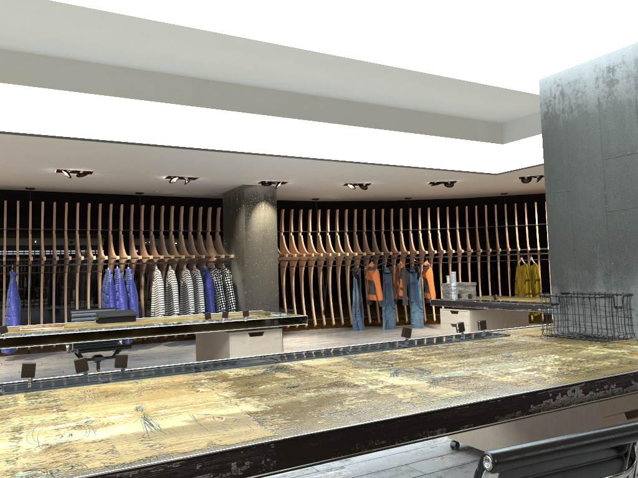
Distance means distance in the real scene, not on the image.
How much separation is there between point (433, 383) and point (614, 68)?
2.48m

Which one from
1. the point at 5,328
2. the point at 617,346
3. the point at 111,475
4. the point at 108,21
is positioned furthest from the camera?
the point at 5,328

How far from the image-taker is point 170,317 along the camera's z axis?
5.96 m

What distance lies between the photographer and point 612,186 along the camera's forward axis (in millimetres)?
3471

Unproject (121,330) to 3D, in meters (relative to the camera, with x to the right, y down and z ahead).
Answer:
(-1.98, 1.01, 5.53)

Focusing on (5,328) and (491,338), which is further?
(5,328)

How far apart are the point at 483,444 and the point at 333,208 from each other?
11.9 m

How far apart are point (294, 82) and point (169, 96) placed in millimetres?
1012

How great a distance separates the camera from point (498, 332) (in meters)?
3.84

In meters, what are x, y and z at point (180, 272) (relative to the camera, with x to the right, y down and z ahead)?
(-2.62, 0.82, 10.48)

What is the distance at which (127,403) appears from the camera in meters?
2.03

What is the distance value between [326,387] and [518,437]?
1610 mm

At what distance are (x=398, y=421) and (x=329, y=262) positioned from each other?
32.7ft

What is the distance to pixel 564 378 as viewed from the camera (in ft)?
7.37

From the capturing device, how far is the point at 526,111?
563 cm

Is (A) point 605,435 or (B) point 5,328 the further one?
(B) point 5,328

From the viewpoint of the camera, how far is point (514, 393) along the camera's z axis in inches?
78.7

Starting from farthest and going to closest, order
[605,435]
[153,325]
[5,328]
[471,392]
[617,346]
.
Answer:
[153,325] → [5,328] → [617,346] → [471,392] → [605,435]

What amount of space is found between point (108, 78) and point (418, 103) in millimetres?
2771

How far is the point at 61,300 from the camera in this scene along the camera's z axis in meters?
15.6

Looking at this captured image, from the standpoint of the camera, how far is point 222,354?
558 centimetres

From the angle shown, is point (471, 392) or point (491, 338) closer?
point (471, 392)

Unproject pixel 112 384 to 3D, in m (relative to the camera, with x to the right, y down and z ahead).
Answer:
(-0.89, 0.67, 2.39)
